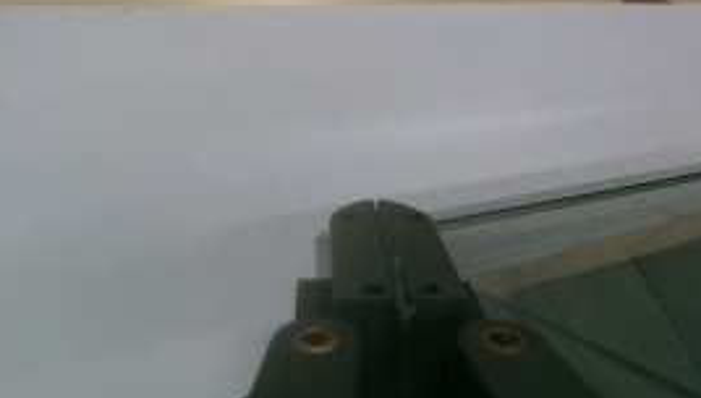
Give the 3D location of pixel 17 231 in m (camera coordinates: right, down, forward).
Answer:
(-0.110, 0.011, 0.180)

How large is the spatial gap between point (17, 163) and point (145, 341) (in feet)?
0.266

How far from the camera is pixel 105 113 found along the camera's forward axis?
0.706 feet

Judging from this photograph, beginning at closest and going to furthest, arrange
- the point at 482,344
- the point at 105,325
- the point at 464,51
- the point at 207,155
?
the point at 482,344
the point at 105,325
the point at 207,155
the point at 464,51

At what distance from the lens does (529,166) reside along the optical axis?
25.9 cm

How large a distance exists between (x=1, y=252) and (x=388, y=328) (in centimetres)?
15.1

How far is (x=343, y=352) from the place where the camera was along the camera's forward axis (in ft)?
0.228

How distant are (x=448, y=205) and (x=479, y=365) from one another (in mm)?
171

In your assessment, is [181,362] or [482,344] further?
[181,362]

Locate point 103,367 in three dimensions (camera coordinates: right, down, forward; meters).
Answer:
(-0.074, 0.051, 0.165)

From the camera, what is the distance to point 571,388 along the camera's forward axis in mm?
63

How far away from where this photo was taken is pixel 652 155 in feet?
0.934

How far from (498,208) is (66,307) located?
0.550 feet

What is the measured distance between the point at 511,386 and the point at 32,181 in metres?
0.184

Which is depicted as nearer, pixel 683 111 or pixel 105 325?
pixel 105 325

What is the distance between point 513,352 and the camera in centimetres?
6.9

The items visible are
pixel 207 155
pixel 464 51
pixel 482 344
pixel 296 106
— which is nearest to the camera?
pixel 482 344

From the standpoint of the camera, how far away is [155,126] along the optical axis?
219mm

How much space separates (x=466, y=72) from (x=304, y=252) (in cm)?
13.6

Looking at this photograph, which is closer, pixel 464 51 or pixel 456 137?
pixel 456 137

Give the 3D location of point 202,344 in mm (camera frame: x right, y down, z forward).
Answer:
(-47, 46, 177)

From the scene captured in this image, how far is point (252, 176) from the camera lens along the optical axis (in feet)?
0.713

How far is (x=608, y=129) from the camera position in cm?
28.8
